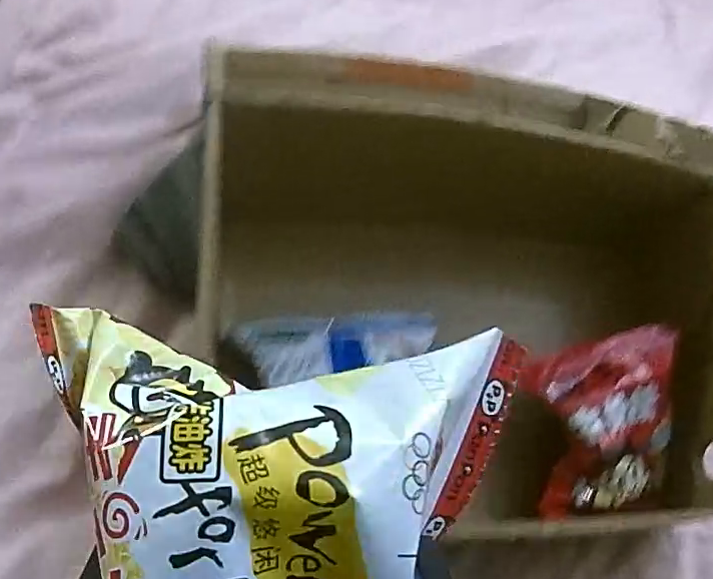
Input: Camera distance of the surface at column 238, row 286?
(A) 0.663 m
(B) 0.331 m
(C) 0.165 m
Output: (B) 0.331 m
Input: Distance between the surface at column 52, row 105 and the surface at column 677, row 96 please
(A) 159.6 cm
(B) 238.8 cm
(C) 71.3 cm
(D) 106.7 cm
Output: (C) 71.3 cm
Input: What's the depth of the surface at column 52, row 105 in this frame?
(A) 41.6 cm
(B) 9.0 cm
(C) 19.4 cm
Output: (A) 41.6 cm
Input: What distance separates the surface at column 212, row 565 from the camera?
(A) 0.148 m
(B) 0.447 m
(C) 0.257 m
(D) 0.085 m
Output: (D) 0.085 m
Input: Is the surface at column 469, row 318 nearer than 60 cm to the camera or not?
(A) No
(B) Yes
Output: (B) Yes
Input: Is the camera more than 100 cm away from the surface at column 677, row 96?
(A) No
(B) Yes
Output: (A) No
